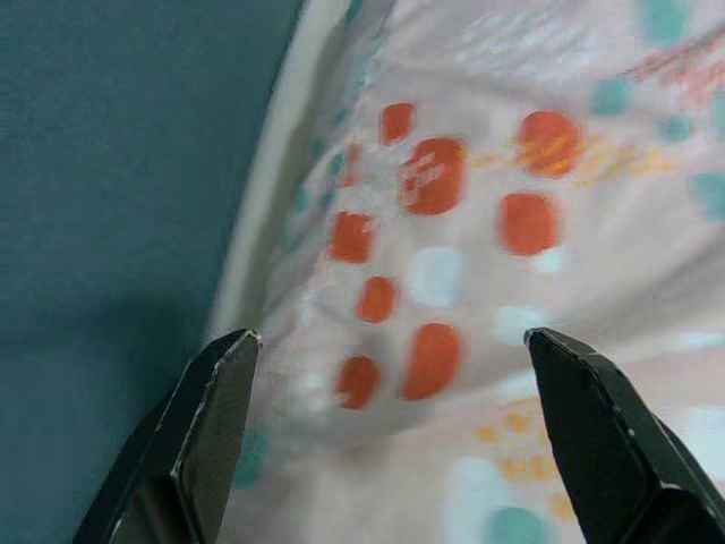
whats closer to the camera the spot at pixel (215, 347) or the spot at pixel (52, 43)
The spot at pixel (215, 347)
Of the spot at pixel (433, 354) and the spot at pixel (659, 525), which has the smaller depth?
The spot at pixel (659, 525)
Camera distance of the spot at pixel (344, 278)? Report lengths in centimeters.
23.6cm
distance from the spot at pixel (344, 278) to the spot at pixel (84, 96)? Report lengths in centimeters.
13.5cm
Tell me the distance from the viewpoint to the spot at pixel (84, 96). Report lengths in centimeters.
17.8cm
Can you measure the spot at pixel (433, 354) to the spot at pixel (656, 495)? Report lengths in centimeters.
12.6cm
